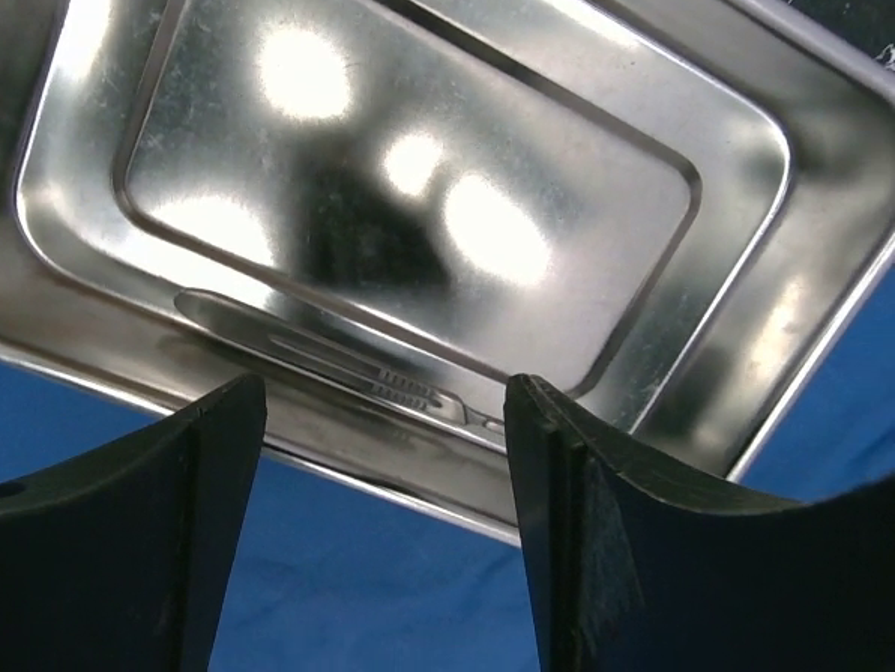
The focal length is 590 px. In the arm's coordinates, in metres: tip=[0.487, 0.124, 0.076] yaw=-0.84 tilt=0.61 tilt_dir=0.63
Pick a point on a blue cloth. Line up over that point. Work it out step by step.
Blue cloth: pixel (352, 582)
Going straight down, the gripper lands at: (376, 325)
Gap right in the picture: about -0.011 m
Gap up in the picture: about -0.105 m
Picture right, in the arm's axes = (cos(yaw), sin(yaw)) = (cos(-0.84), sin(-0.84)) = (0.667, -0.745)
Picture up, in the arm's axes = (-sin(yaw), cos(yaw)) = (0.745, 0.667)
Move = gap right * picture right + gap up * picture up = -0.011 * (0.667, -0.745) + (-0.105) * (0.745, 0.667) = (-0.086, -0.062) m
Target = tip + move = (0.487, 0.124) + (-0.086, -0.062) = (0.401, 0.062) m
Length of the move = sqrt((-0.086)^2 + (-0.062)^2) = 0.106 m
Lined up before the move (within 0.02 m)? 0.106 >= 0.02, so no
